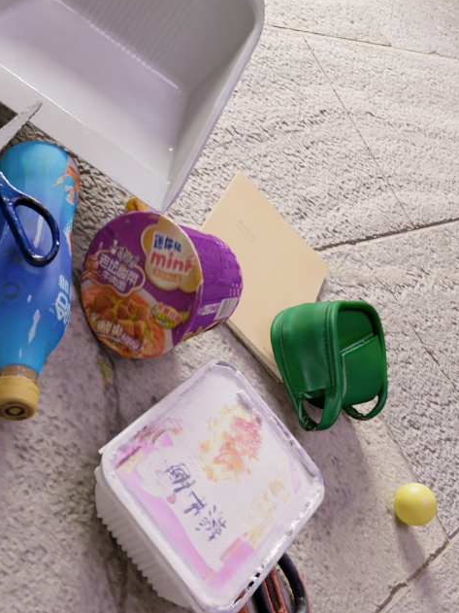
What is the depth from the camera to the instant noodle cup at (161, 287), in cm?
71.2
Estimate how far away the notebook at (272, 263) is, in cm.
89.6
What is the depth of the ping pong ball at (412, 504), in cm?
85.2
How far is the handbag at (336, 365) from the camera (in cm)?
84.2
